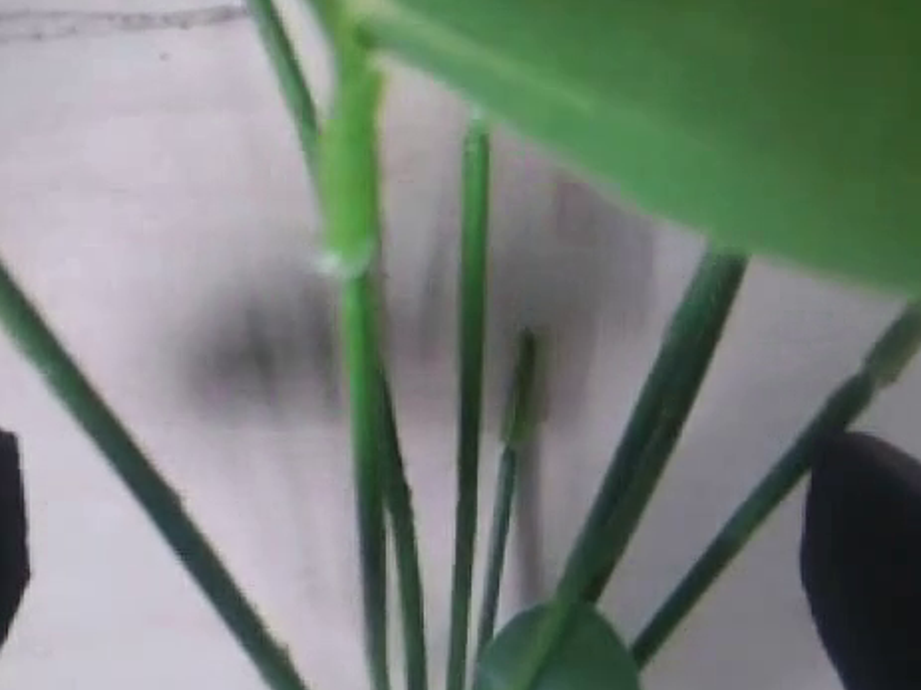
State the distance between the gripper fingertips and the flower stems at column 361, row 299. Tell me briefly.
Roughly 3.8 centimetres.
